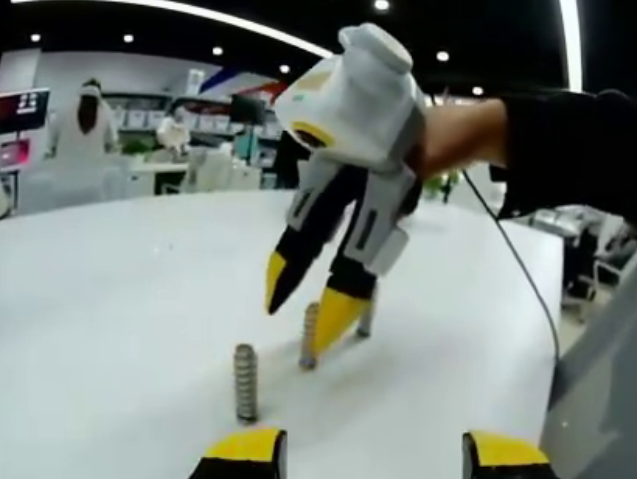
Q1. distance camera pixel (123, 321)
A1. Maybe 29.7 centimeters.

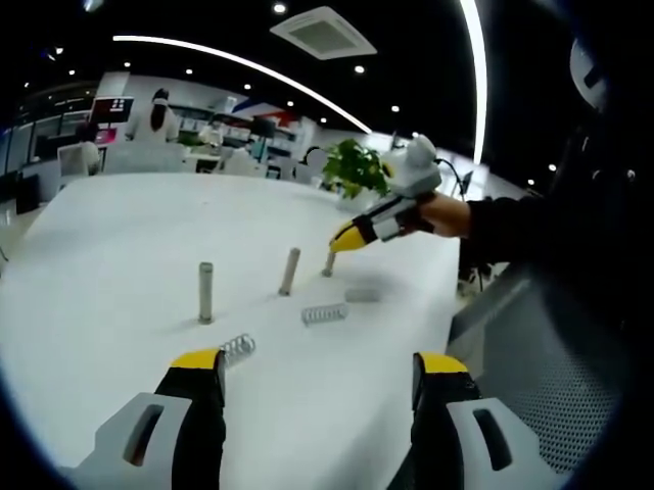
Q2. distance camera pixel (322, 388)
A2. Maybe 14.9 centimeters.

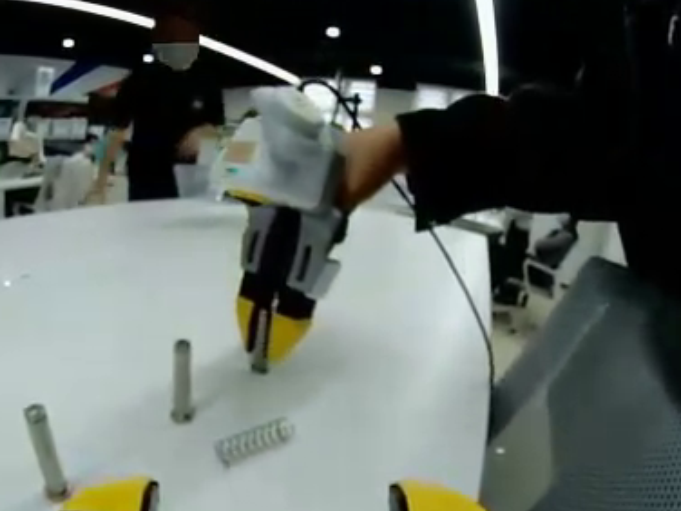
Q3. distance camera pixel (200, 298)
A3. Maybe 45.4 centimeters.

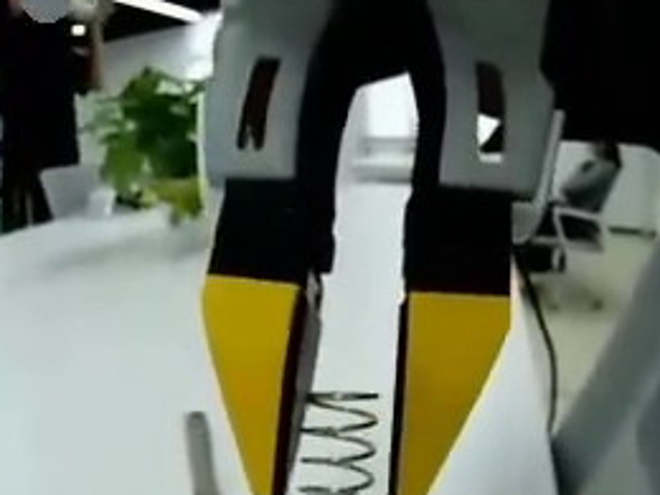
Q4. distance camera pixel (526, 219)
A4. Maybe 11.0 centimeters.

